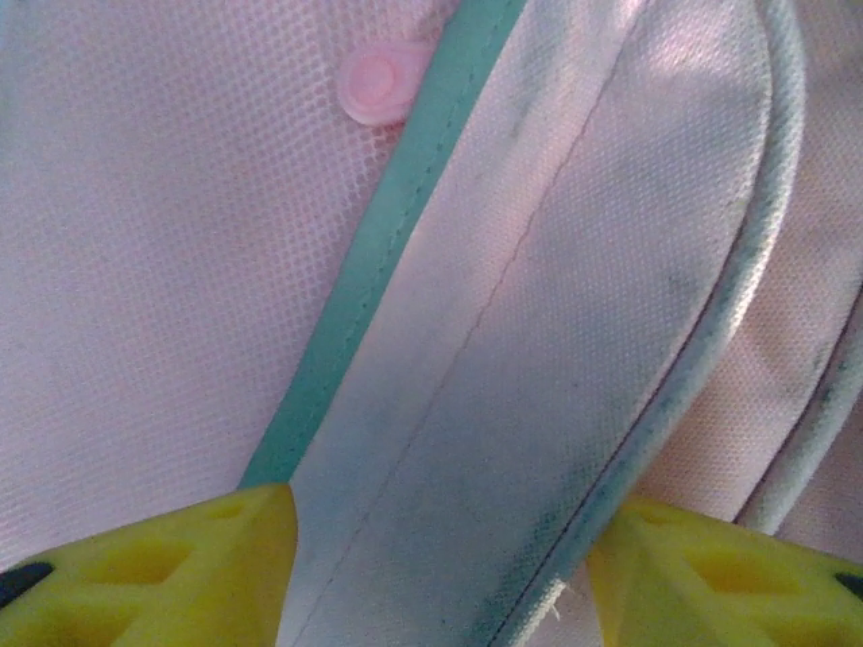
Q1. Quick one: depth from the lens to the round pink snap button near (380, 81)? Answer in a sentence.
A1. The estimated depth of the round pink snap button near (380, 81) from the camera is 0.085 m.

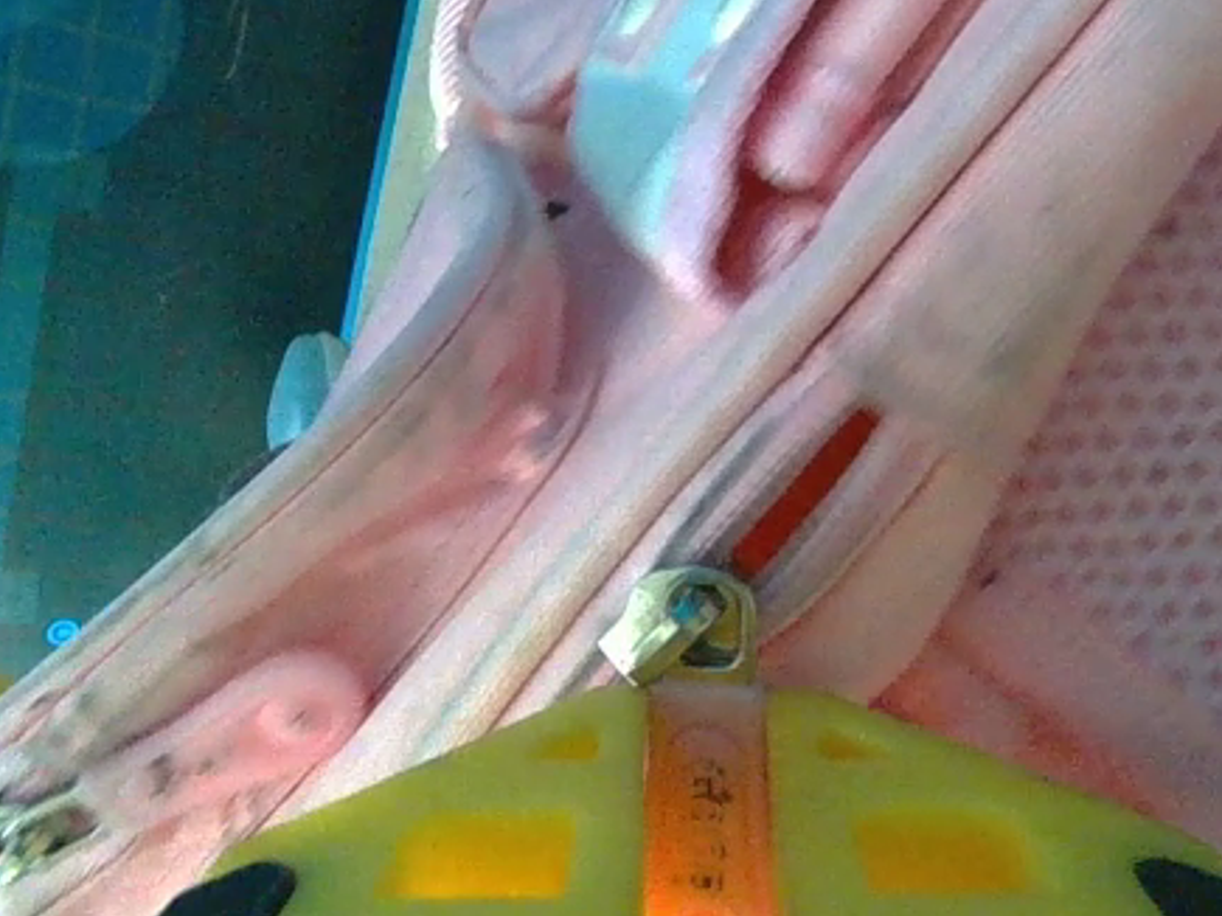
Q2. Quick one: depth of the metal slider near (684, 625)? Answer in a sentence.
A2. The estimated depth of the metal slider near (684, 625) from the camera is 0.088 m.

